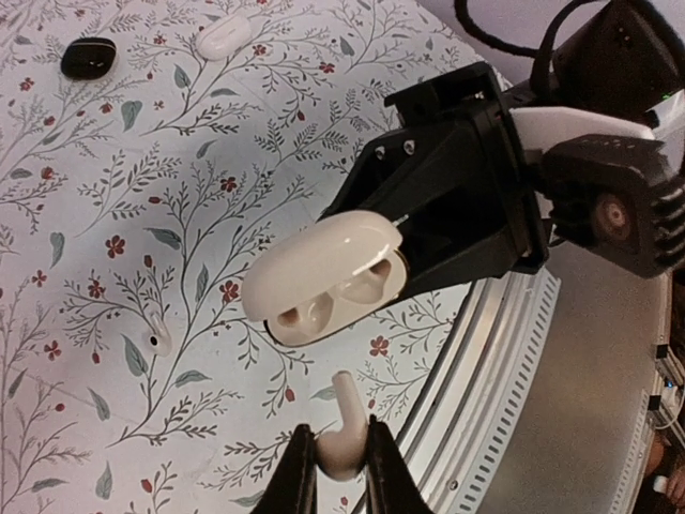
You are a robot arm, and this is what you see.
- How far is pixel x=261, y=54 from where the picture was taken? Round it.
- ~13 in
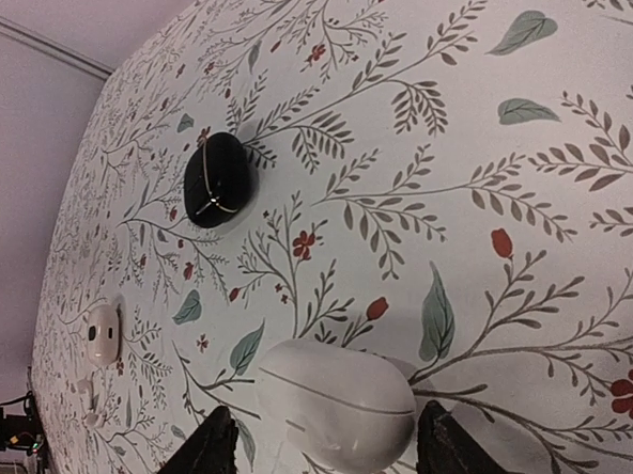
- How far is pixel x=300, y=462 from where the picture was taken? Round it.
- ~5 in
